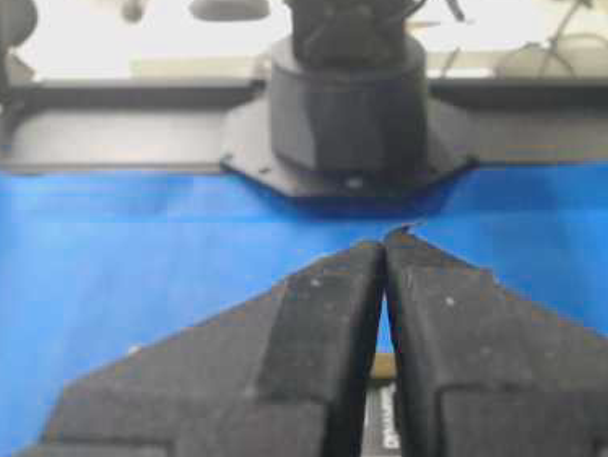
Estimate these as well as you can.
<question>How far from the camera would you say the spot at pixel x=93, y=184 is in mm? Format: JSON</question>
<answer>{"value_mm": 537}</answer>
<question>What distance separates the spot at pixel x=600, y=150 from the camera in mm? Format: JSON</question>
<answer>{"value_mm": 555}</answer>
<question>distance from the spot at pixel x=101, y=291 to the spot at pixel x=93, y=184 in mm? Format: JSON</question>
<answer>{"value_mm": 98}</answer>
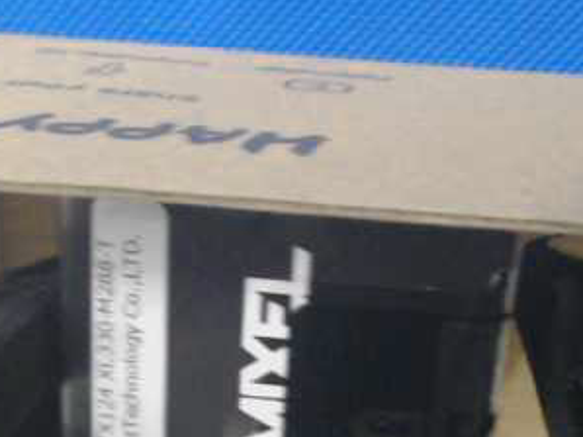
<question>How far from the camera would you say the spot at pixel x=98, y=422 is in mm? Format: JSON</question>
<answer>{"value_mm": 146}</answer>
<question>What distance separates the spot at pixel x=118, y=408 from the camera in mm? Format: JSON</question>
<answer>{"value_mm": 146}</answer>
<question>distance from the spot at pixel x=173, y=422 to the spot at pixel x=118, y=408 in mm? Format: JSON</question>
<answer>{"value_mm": 7}</answer>
